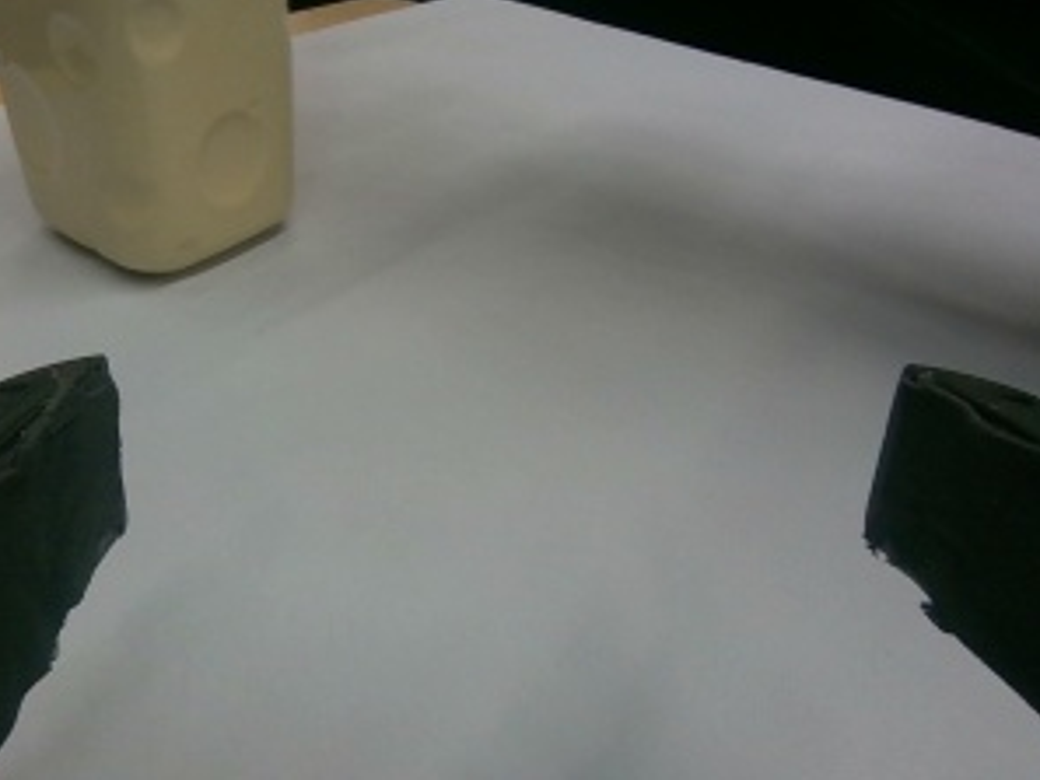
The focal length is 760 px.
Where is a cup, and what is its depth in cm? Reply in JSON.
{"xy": [138, 36], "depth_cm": 22.4}
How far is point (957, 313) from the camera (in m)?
0.310
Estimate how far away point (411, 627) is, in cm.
17.8
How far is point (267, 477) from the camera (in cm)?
21.1
